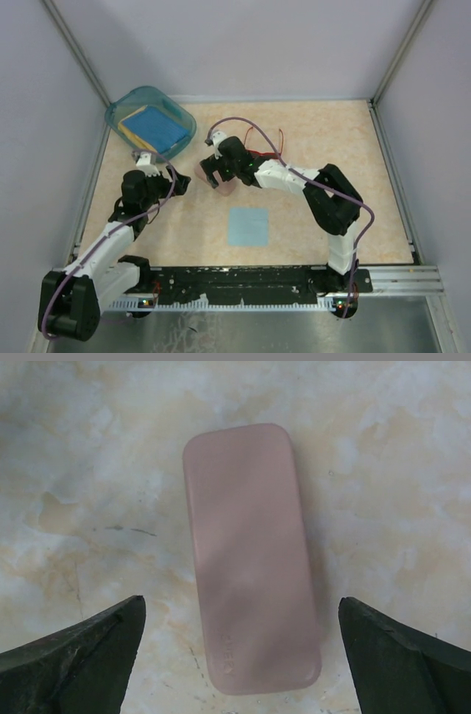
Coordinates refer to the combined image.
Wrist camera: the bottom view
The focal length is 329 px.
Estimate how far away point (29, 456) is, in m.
0.244
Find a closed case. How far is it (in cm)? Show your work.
Location: (249, 554)
Opposite edges: (234, 428), (269, 691)
Size in the image = √((269 - 234)² + (691 - 428)²) = 265 px
Physical size ≈ 16.0 cm
Distance from the camera = focal length × physical size / size in the image = 329 × 16.0 / 265 = 19.9 cm
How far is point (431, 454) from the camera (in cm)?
21.5
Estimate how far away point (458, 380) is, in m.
0.215
